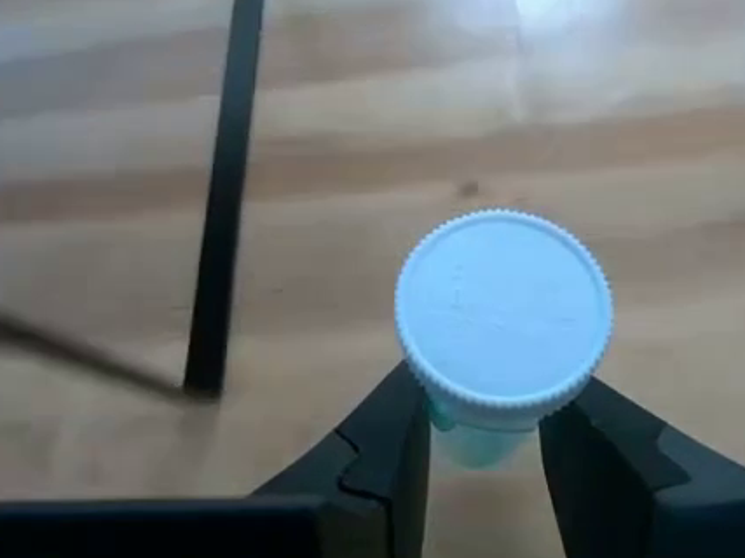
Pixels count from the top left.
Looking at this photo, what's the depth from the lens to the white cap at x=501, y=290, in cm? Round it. The white cap at x=501, y=290 sits about 7cm away.
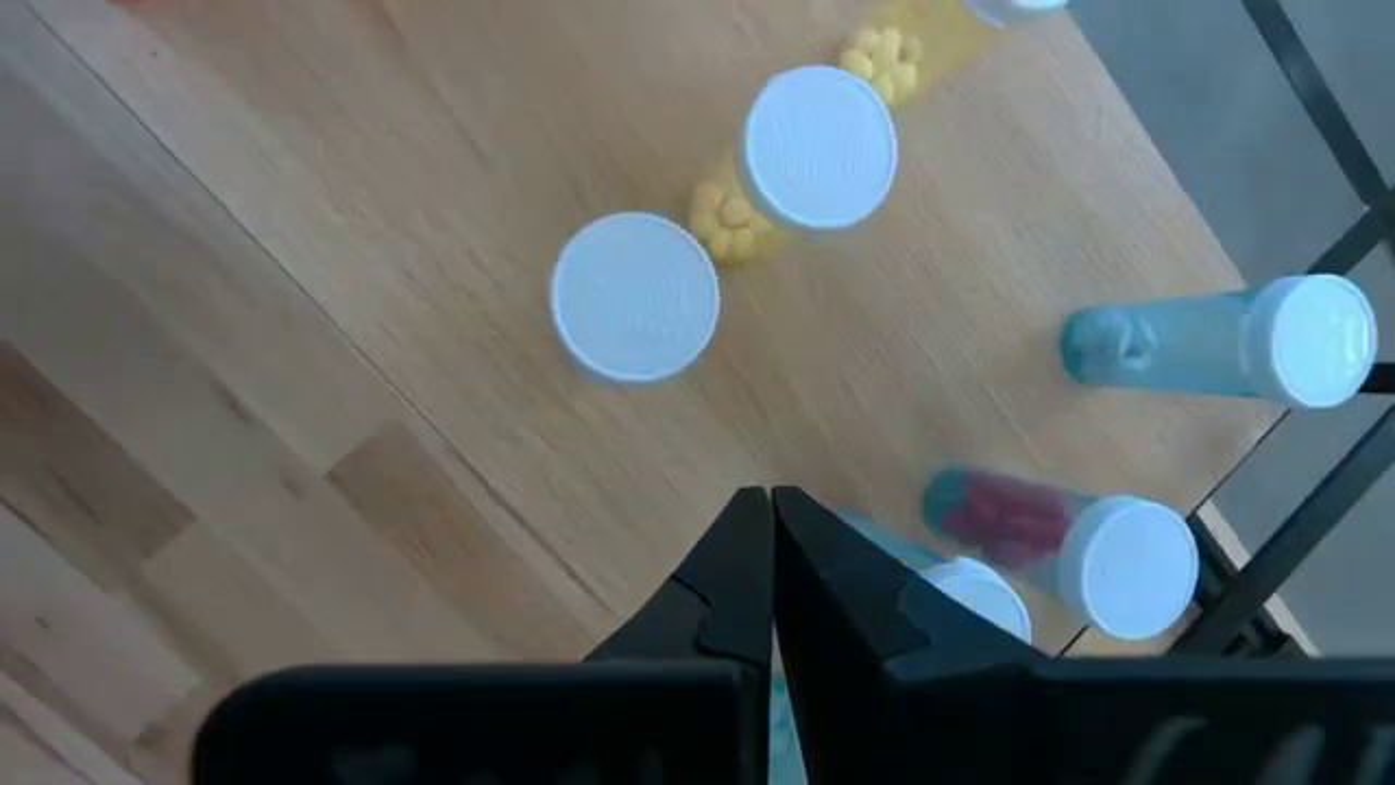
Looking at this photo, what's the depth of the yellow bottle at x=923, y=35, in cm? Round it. The yellow bottle at x=923, y=35 sits about 15cm away.
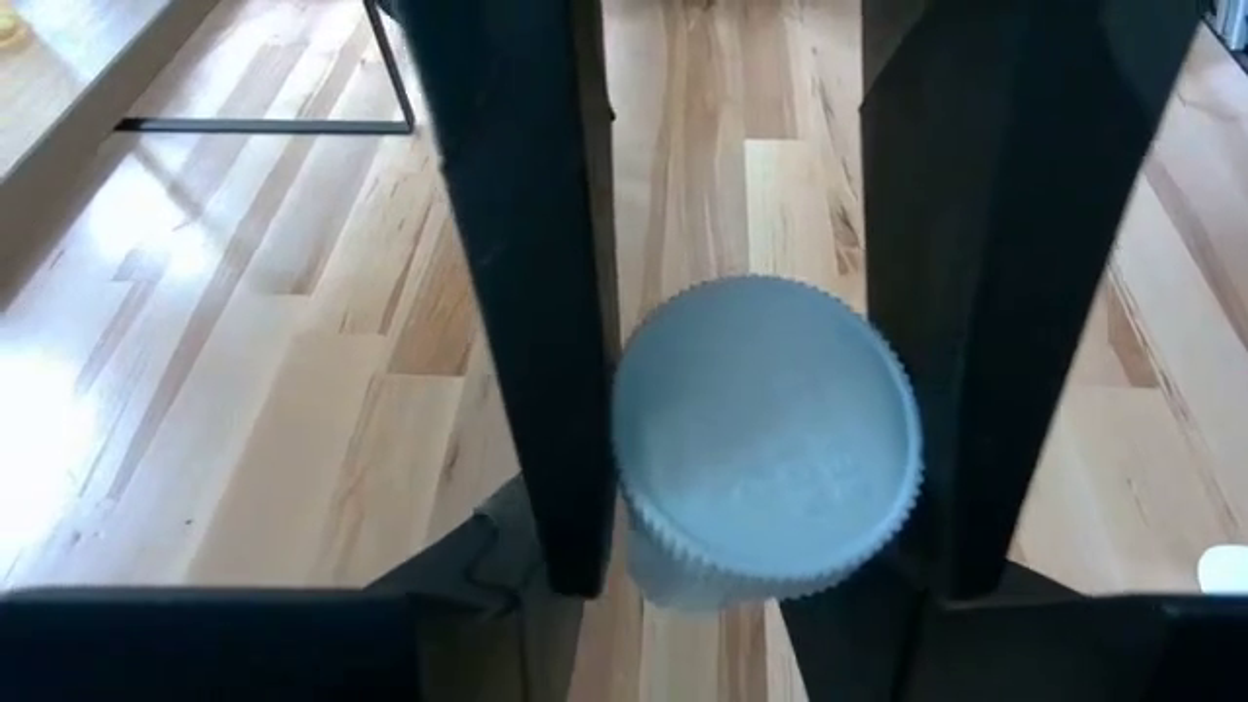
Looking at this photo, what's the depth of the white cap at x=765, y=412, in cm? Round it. The white cap at x=765, y=412 sits about 6cm away.
